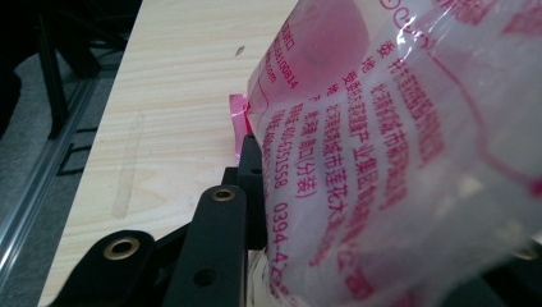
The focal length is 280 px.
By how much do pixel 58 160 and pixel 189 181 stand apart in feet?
3.48

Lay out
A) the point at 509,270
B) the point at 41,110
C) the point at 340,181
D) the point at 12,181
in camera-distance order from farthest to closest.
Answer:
1. the point at 41,110
2. the point at 12,181
3. the point at 340,181
4. the point at 509,270

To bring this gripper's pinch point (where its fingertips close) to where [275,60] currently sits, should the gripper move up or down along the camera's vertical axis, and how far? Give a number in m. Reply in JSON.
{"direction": "up", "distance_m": 0.047}

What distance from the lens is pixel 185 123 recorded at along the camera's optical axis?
206mm

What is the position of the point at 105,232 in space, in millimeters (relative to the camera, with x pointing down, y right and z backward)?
(46, -97, -161)

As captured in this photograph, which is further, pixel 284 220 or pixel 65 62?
pixel 65 62

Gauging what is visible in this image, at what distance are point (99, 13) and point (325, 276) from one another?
1477 millimetres

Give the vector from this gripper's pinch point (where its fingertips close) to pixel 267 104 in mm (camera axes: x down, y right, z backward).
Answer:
(-30, -11, -11)

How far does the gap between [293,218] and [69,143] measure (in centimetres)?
120.6

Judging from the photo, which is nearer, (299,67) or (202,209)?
(202,209)

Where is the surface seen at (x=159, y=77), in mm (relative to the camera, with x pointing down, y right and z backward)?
(-66, -97, -239)

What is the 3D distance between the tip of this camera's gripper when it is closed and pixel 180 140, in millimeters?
113

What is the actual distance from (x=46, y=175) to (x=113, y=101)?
0.97 metres

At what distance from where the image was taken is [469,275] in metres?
0.05

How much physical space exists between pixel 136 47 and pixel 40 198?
0.91 metres

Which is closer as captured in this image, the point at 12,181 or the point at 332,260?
the point at 332,260

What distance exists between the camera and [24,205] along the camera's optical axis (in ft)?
2.88

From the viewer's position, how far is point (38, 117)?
3.592 feet

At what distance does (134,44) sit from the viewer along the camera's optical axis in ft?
0.89

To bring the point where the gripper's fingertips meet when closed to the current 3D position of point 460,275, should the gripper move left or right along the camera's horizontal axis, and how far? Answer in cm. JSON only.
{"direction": "right", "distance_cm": 2.7}

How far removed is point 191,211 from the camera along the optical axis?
165 mm

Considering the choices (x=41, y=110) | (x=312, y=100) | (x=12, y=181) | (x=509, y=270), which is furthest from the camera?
(x=41, y=110)

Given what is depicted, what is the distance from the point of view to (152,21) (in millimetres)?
294

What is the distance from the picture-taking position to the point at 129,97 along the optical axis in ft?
0.74

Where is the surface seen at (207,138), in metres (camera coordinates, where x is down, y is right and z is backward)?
(-0.011, -0.045, -0.197)

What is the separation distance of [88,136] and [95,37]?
43.6 cm

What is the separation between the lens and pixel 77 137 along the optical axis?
3.389ft
